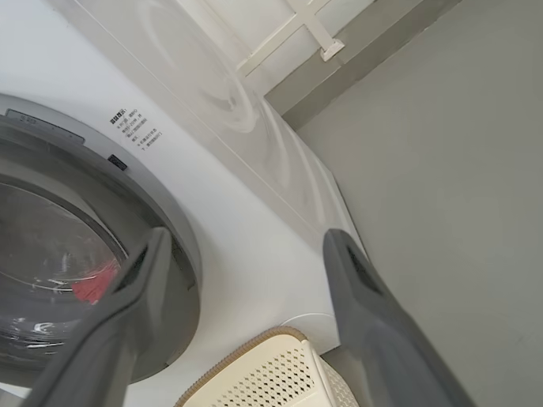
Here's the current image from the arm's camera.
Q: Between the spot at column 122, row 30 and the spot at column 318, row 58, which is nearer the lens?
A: The spot at column 122, row 30
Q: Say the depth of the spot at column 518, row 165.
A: 0.687 m
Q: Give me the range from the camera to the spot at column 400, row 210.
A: 0.803 m
